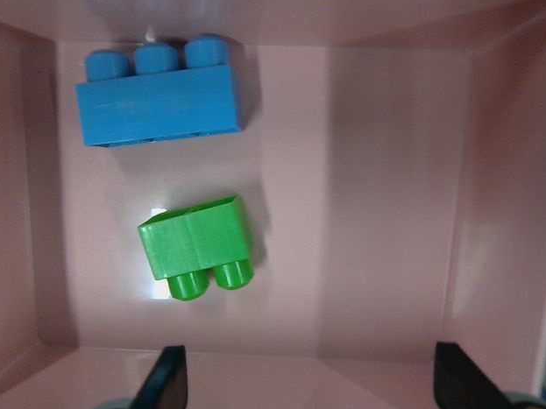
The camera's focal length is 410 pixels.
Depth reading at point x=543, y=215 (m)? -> 0.19 m
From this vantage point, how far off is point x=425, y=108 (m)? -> 0.27 m
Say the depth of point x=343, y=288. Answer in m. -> 0.29 m
